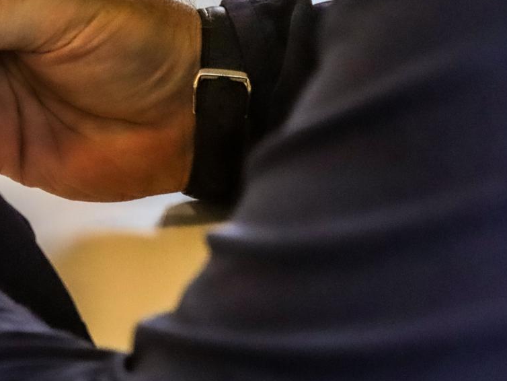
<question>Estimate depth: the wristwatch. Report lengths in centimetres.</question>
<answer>76.7 centimetres.</answer>
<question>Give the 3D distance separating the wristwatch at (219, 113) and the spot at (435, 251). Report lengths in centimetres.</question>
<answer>26.5 centimetres.</answer>
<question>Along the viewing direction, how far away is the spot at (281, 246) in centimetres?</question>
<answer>51.8 centimetres.</answer>
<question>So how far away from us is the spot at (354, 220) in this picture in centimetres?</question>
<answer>51.2 centimetres.</answer>
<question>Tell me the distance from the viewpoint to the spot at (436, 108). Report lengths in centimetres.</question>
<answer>50.6 centimetres.</answer>
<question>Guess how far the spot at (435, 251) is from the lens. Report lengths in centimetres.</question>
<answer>50.3 centimetres.</answer>
